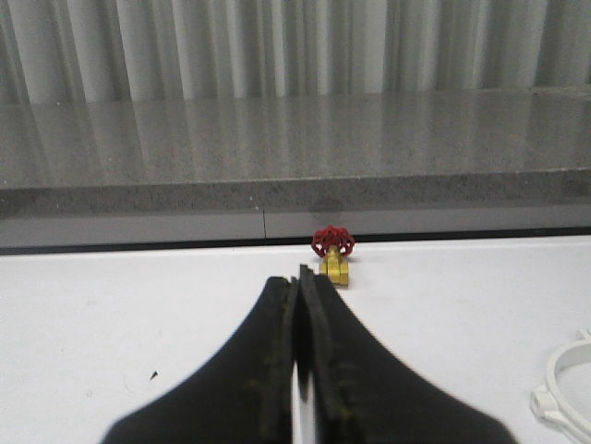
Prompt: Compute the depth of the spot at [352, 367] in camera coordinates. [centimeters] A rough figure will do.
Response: 8 cm.

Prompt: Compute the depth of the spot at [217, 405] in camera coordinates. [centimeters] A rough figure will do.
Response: 6 cm.

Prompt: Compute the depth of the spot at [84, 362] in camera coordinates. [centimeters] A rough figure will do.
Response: 41 cm.

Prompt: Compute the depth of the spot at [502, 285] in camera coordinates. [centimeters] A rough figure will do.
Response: 49 cm.

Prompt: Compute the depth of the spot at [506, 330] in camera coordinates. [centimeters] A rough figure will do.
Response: 43 cm.

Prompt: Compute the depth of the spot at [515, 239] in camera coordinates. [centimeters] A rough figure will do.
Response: 59 cm.

